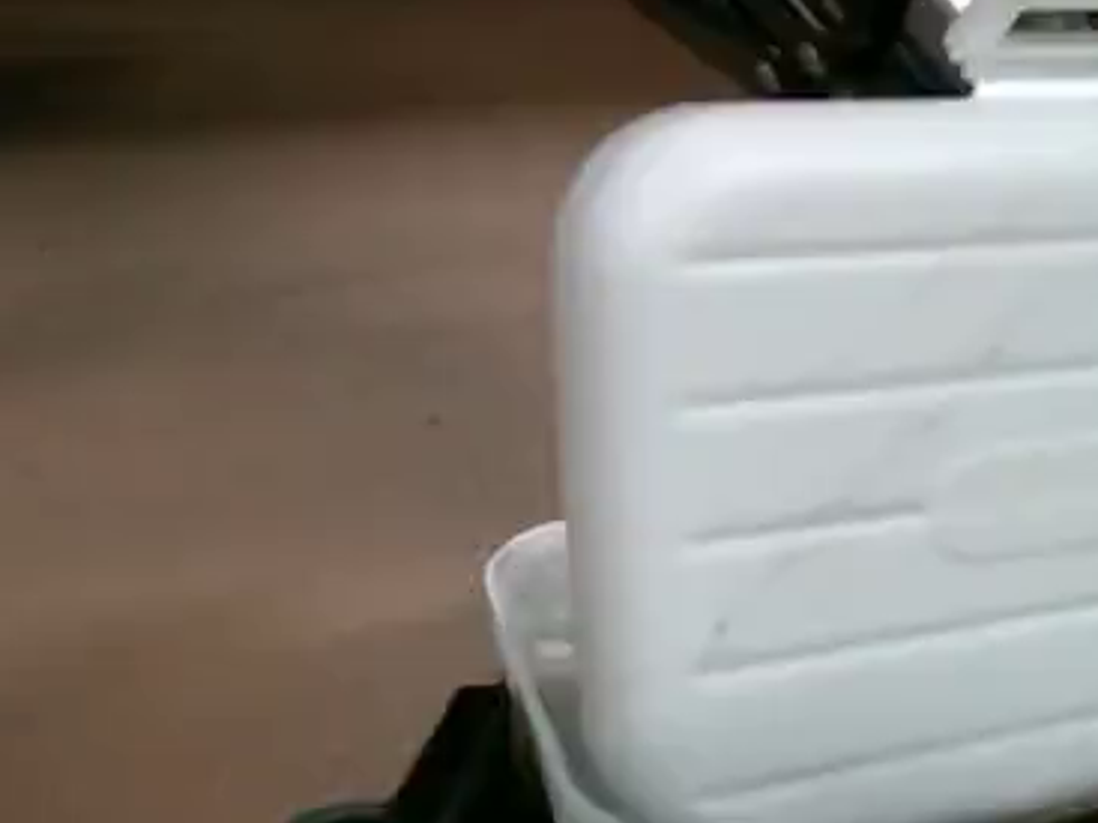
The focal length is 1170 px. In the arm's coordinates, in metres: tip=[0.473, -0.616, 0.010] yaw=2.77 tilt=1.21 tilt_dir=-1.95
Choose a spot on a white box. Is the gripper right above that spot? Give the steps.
White box: at (1039, 471)
Going straight down, the gripper lands at: (654, 805)
Offset right in the image ≈ 0.037 m
Offset up in the image ≈ -0.026 m (as if seen from straight overhead; perspective puts the point's pixel above the landing spot)
Image right, in the arm's axes = (cos(yaw), sin(yaw)) = (cos(2.77), sin(2.77)) = (-0.932, 0.363)
Image up, in the arm's axes = (-sin(yaw), cos(yaw)) = (-0.363, -0.932)
Move = offset right * image right + offset up * image up = 0.037 * (-0.932, 0.363) + (-0.026) * (-0.363, -0.932) = (-0.025, 0.038) m
Target = tip + move = (0.473, -0.616) + (-0.025, 0.038) = (0.448, -0.578) m
Distance to move = sqrt((-0.025)^2 + 0.038^2) = 0.045 m
Lined up (within 0.02 m)? 0.045 >= 0.02, so no
